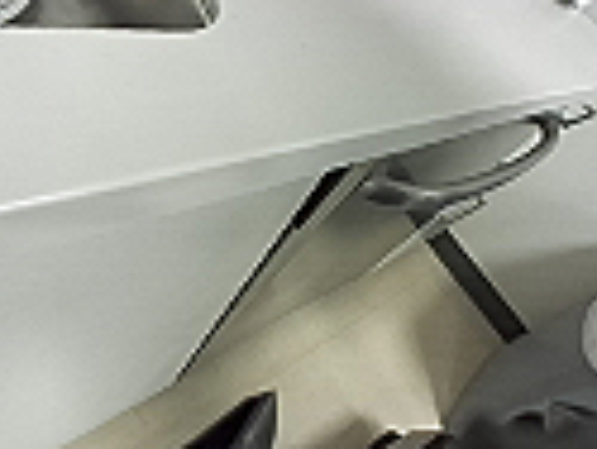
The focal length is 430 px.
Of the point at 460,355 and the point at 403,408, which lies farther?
the point at 460,355

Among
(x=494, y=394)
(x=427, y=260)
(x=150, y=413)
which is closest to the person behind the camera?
(x=150, y=413)

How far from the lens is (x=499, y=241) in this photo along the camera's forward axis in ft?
4.86

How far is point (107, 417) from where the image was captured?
2.750 feet

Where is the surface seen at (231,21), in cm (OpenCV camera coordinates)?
(-4.9, -15.0, 32.4)

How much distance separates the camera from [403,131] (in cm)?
36.6

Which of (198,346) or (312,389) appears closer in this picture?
(198,346)

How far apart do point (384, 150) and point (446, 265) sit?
139.2 cm

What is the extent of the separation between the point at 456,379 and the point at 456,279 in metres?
0.41

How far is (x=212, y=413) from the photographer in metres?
1.01

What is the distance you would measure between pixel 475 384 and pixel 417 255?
0.51 m

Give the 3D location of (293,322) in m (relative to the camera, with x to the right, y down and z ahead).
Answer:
(-0.012, 0.279, 1.237)

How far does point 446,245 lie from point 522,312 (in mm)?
362

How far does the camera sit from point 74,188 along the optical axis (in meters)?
0.20

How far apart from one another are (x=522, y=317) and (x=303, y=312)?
83.5cm

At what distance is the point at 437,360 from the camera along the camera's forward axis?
1.38m

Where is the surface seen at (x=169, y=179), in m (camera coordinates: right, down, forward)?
(-0.065, -0.023, 0.227)

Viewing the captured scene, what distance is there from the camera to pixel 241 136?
0.855 feet

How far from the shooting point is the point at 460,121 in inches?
16.98

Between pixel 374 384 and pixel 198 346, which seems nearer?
pixel 198 346

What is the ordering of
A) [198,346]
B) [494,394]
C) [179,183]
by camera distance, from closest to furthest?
[179,183] < [198,346] < [494,394]

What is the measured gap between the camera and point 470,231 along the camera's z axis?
60.98 inches

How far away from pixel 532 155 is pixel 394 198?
0.34 m
